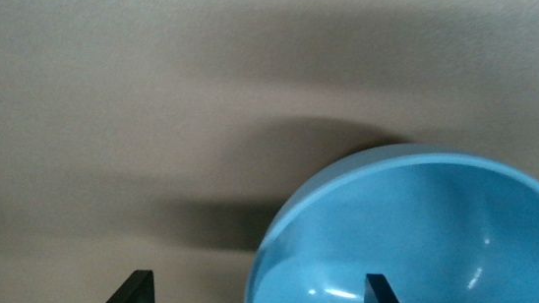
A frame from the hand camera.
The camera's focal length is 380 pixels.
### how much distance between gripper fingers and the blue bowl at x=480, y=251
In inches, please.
About 4.5 inches.

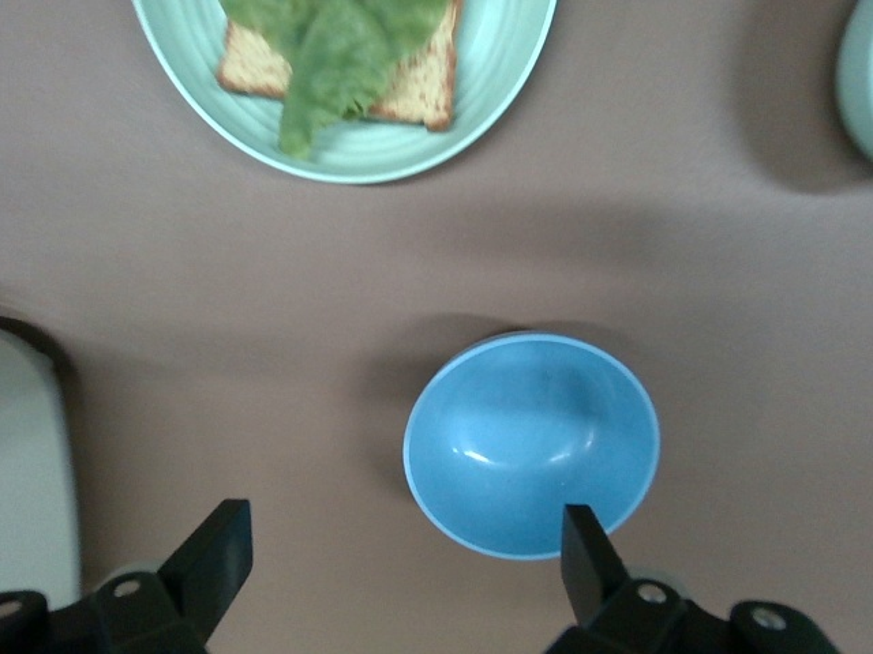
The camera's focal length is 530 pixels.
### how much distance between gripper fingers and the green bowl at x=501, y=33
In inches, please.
About 9.3 inches.

